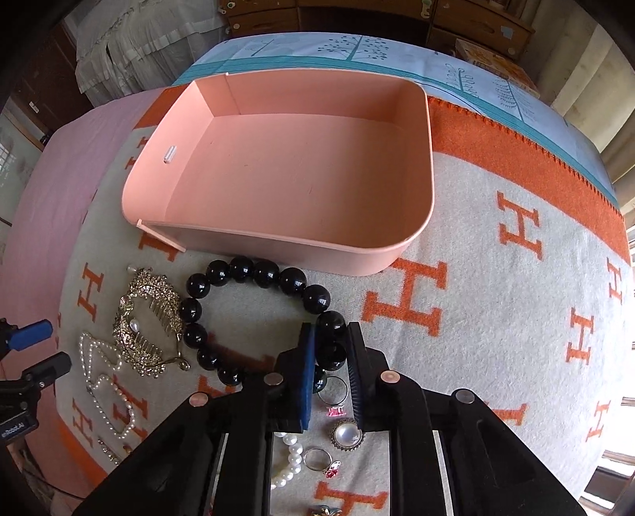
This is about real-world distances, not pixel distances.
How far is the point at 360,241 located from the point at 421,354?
7.4 cm

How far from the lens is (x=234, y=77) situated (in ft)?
0.468

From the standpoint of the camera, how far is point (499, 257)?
0.428ft

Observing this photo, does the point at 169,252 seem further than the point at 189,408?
Yes

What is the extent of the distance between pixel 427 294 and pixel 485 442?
93 mm

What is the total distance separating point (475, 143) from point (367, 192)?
116 mm

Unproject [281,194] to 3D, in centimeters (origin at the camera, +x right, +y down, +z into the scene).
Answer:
(-2.4, -4.1, 15.4)

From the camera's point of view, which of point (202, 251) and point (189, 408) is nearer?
point (189, 408)

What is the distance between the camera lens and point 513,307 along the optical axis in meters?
0.120

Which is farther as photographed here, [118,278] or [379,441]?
[118,278]

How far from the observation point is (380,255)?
0.095m

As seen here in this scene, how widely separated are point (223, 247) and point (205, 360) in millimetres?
64

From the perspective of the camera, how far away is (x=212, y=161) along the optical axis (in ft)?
0.555

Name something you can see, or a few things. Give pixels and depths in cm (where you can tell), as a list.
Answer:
- empty pink box (294, 167): 15.9 cm
- pearl brooch (348, 435): 10.8 cm
- black bead bracelet (254, 274)

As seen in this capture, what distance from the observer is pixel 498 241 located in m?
0.133

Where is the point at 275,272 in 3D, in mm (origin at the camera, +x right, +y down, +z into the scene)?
(-23, 8, 132)

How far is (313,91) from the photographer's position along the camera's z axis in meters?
0.151

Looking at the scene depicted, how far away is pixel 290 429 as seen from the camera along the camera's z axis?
64mm
